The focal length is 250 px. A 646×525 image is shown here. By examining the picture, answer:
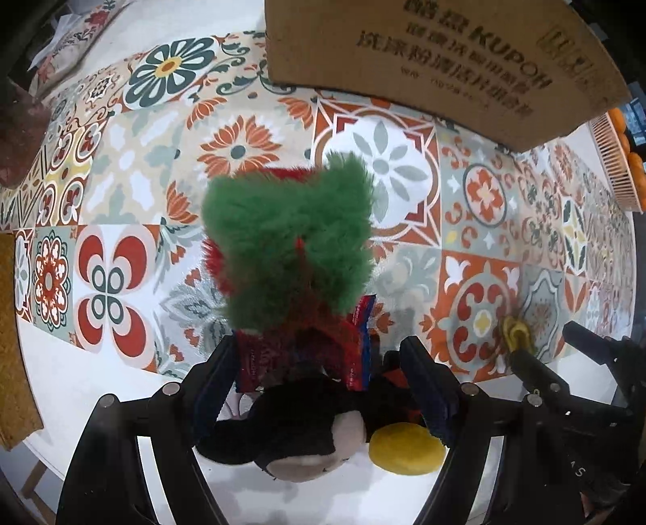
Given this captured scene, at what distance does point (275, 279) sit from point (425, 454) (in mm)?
98

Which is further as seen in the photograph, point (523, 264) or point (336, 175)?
point (523, 264)

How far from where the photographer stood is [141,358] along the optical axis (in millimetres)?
133

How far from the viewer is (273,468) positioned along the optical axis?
0.08 meters

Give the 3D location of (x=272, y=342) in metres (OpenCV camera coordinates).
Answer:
(-0.021, 0.030, 0.105)

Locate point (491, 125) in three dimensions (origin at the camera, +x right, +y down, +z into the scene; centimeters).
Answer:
(13.7, -11.9, 13.5)

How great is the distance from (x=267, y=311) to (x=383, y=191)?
106mm

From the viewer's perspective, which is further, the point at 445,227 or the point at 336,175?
the point at 445,227

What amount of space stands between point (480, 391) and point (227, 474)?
190mm

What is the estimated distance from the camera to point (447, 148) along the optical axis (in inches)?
6.08

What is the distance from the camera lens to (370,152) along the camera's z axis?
14.8 cm

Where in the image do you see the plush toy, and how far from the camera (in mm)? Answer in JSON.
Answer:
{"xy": [290, 282], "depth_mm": 93}

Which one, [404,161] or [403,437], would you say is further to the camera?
[404,161]

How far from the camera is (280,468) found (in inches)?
3.30

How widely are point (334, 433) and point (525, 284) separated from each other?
7.77 inches

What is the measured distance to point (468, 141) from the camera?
0.515ft

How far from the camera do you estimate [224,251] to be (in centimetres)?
8.0

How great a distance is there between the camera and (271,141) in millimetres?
141
